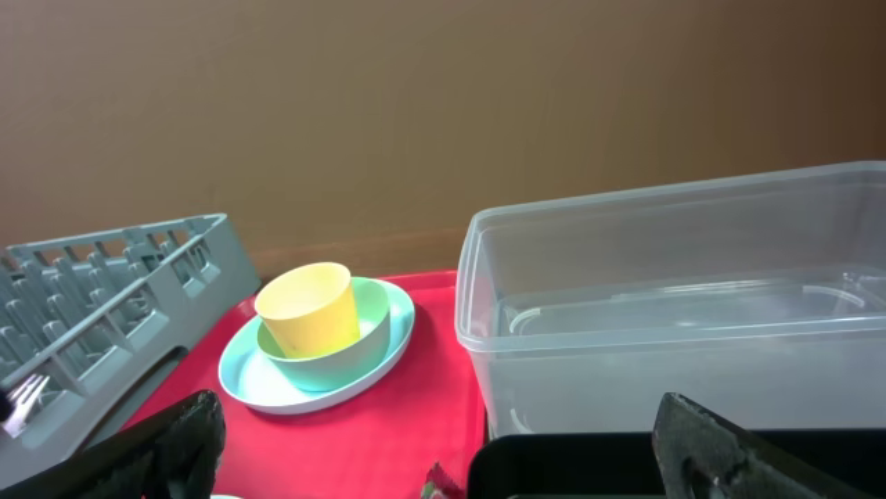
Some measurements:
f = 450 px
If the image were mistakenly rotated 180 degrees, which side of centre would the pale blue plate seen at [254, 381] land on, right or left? Right.
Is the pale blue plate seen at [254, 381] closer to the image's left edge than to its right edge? Yes.
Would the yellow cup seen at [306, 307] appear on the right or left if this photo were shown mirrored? Right.
